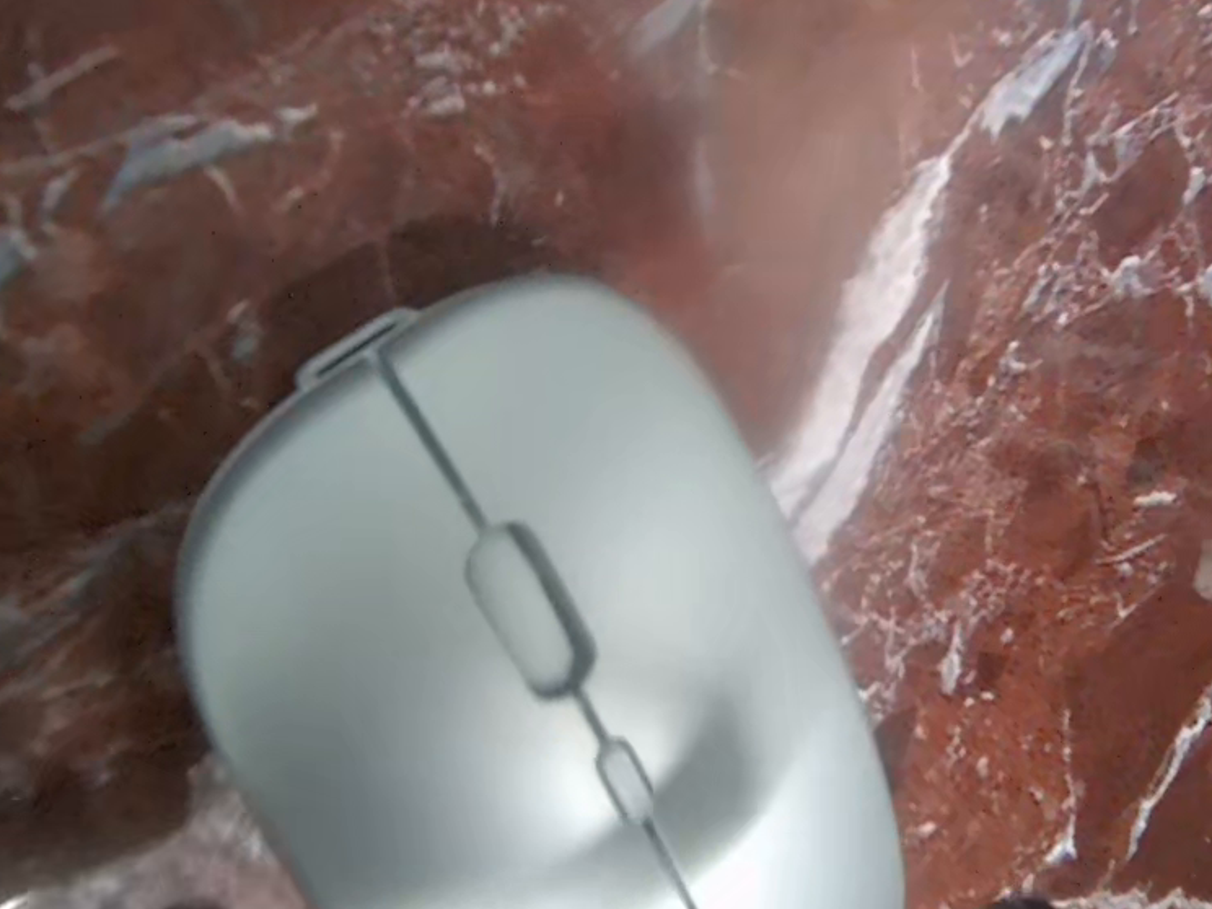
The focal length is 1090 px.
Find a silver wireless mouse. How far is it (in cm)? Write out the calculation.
Position in the image: (520, 680)
Edge pixels: (307, 896), (813, 587)
Size in the image = sqrt((813 - 307)**2 + (896 - 587)**2) = 593 px
Real size ~ 5.3 cm
Depth = focal length * real size / size in the image = 1090 * 5.3 / 593 = 9.7 cm
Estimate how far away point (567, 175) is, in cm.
11.5
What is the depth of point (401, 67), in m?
0.105
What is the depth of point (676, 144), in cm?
12.1
